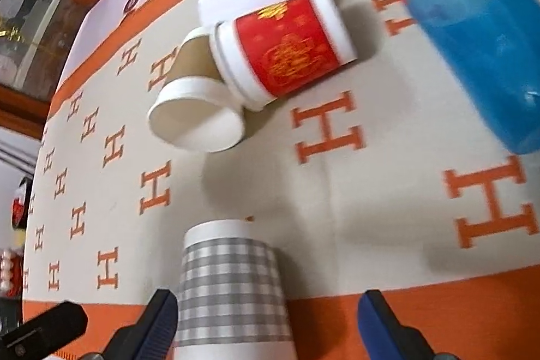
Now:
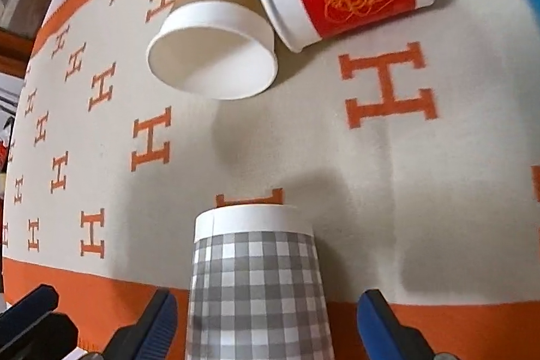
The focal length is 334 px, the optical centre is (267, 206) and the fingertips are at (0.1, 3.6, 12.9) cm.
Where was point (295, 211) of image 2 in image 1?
[255, 224]
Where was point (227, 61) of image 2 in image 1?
[208, 123]
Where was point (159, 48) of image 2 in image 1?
[156, 114]
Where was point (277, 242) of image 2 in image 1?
[240, 245]
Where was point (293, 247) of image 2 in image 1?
[252, 249]
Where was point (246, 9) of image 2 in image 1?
[218, 82]
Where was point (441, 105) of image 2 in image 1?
[367, 136]
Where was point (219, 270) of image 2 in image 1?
[198, 265]
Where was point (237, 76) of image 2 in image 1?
[216, 134]
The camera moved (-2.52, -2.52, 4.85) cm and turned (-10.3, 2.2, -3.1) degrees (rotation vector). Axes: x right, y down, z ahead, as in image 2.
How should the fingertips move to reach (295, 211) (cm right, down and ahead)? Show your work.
Same point in image 1: (255, 224)
Lens distortion: small
Corrected for the turn = (255, 224) rotated by (10.3, -2.2, 3.1) degrees = (243, 163)
Disparity in x = 243 - 295 = -52 px
Pixels from centre = 243 - 267 = -24 px
Depth = (focal length * move right - pixels from centre * move ahead) / disparity = (334 * (-2.52) - (-24) * 4.85) / (-52) = (-841.68 - (-116.4)) / (-52) = -725.28 / (-52) = 13.9 cm
Right of the camera = (x - centre x) * depth / focal length = (295 - 267) * 13.9 / 334 = 1.2 cm
Down from the camera = (y - centre y) * depth / focal length = (211 - 206) * 13.9 / 334 = 0.2 cm
From the fingertips = (right, down, depth) - fingertips = (1.2, 0.2, 13.9) - (0.1, 3.6, 12.9) = (1.1, -3.4, 1.0) cm
Between the fingers? no
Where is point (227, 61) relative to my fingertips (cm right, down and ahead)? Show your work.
Same point in image 1: (208, 123)
Lens distortion: significant, but it mostly cancels in the depth
Corrected for the turn = (208, 123) rotated by (10.3, -2.2, 3.1) degrees = (197, 51)
Disparity in x = 197 - 227 = -30 px
Pixels from centre = 197 - 267 = -70 px
Depth = (focal length * move right - pixels from centre * move ahead) / disparity = (334 * (-2.52) - (-70) * 4.85) / (-30) = (-841.68 - (-339.5)) / (-30) = -502.18 / (-30) = 16.7 cm
Right of the camera: about -2.2 cm
Down from the camera: about -7.8 cm
From the fingertips = (right, down, depth) - fingertips = (-2.2, -7.8, 16.7) - (0.1, 3.6, 12.9) = (-2.3, -11.4, 3.8) cm
Between the fingers? no
